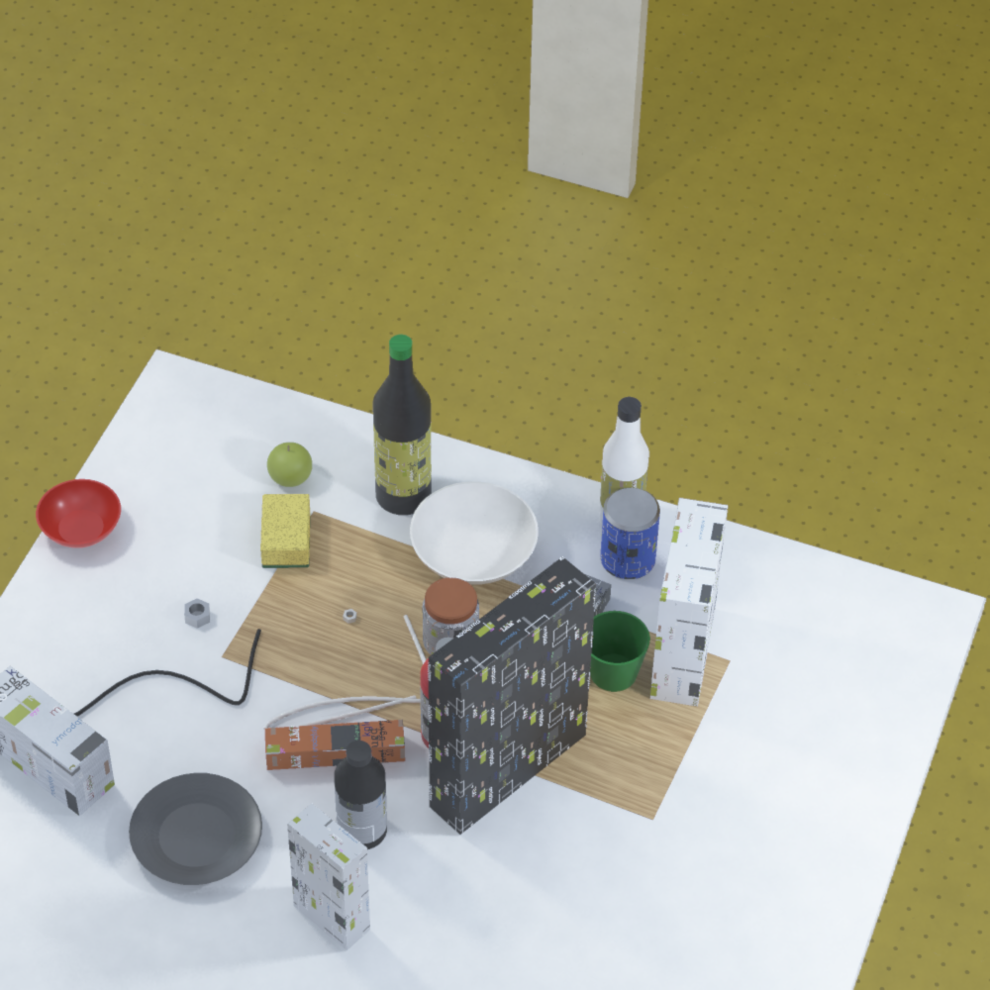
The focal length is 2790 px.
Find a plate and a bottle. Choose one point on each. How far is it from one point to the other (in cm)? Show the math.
Plate: at (195, 829), depth: about 343.4 cm
Bottle: at (402, 435), depth: about 363.5 cm
Gap in the image plane: about 54.9 cm
Depth gap = 363.5 - 343.4 = 20.1 cm
Straight-line distance = sqrt(gap in the image plane^2 + depth gap^2) = sqrt(54.9^2 + 20.1^2) = 58.5 cm
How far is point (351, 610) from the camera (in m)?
3.65
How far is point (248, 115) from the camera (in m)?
5.16
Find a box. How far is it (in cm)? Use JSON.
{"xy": [52, 743], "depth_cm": 339.7}
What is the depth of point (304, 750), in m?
3.47
